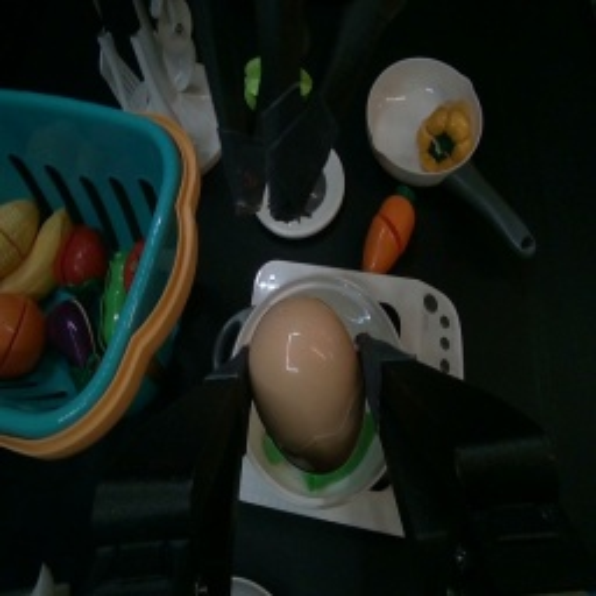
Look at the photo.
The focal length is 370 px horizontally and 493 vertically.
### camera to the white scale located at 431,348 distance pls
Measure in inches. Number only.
12.0

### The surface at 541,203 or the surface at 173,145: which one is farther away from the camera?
surface at 541,203

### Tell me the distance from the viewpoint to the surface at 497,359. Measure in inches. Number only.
13.1

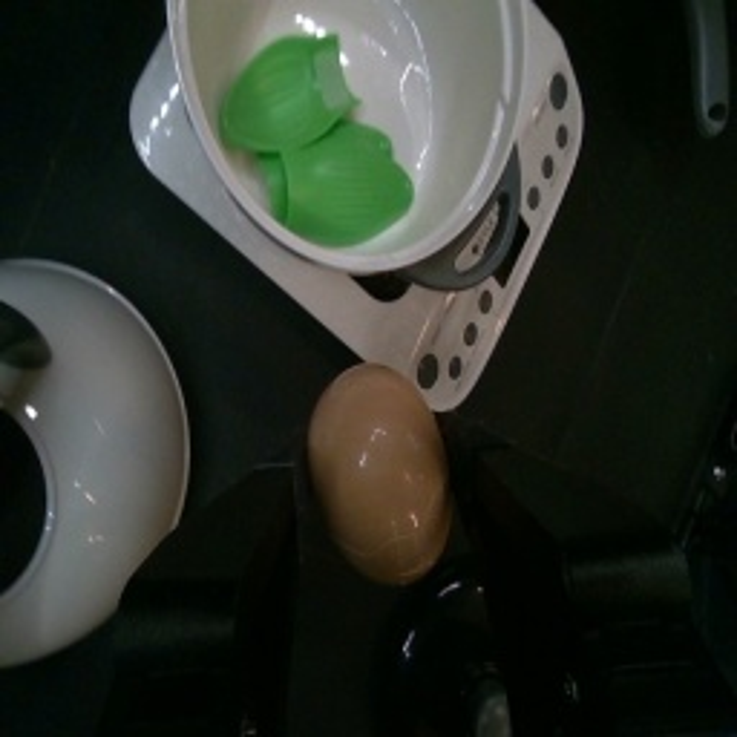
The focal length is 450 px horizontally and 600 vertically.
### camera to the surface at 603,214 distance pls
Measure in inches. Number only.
11.0

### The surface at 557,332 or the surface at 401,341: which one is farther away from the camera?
surface at 557,332

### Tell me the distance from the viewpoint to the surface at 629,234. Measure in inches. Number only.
11.2

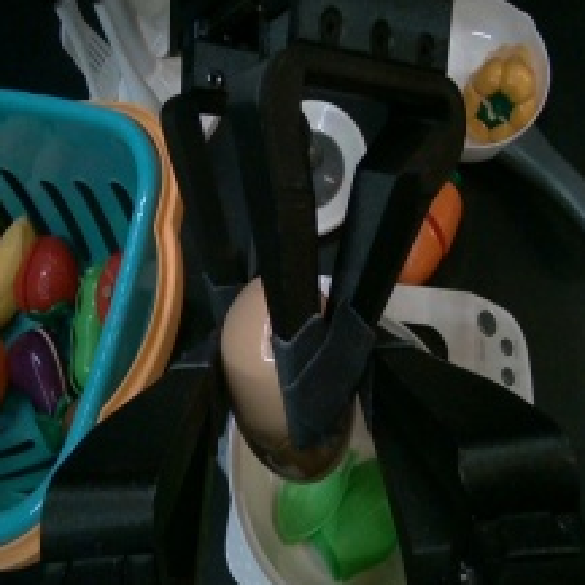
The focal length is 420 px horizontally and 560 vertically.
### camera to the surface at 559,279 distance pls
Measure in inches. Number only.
12.6

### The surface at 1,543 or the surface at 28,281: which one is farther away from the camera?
surface at 28,281

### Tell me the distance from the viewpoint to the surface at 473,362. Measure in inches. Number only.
10.8

